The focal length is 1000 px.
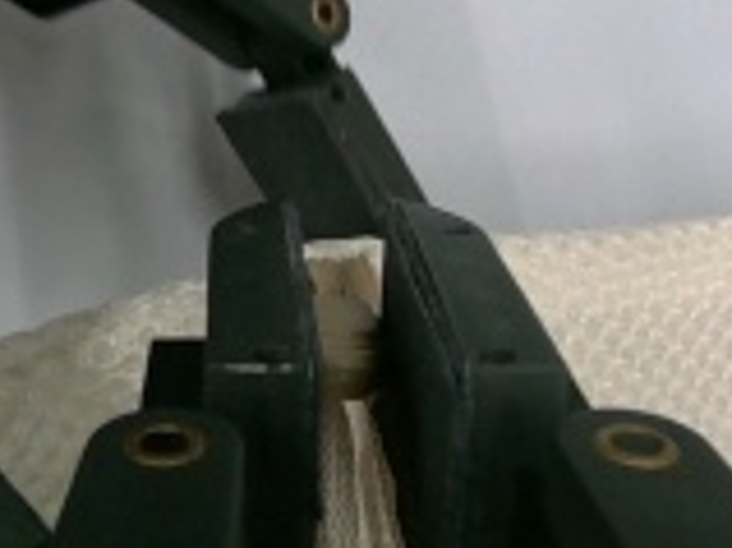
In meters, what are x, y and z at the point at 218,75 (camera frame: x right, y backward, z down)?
(-0.028, -0.187, -0.038)

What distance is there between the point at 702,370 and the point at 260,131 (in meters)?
0.083

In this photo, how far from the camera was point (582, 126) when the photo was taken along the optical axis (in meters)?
0.192

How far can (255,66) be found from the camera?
0.503 feet

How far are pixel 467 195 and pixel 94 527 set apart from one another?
13.5 cm

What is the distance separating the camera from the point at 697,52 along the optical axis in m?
0.197

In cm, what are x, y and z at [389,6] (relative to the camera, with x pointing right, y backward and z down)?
(0.4, -19.3, -5.2)

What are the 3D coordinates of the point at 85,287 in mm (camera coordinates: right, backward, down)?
(-51, -177, 2)

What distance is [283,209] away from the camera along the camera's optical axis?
10.0cm

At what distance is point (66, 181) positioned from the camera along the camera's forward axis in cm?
18.0

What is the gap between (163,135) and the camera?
183mm

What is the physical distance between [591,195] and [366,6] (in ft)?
0.182

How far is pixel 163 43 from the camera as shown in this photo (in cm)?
18.7

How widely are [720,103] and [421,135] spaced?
5.7cm

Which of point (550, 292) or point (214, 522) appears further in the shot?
point (550, 292)

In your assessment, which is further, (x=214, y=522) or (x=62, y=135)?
(x=62, y=135)

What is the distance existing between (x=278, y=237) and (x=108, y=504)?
0.037m

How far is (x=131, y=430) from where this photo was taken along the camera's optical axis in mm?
70

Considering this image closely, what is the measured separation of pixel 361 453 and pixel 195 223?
9.2cm

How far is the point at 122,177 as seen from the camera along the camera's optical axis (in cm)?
18.1

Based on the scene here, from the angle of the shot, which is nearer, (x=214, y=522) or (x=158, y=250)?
(x=214, y=522)
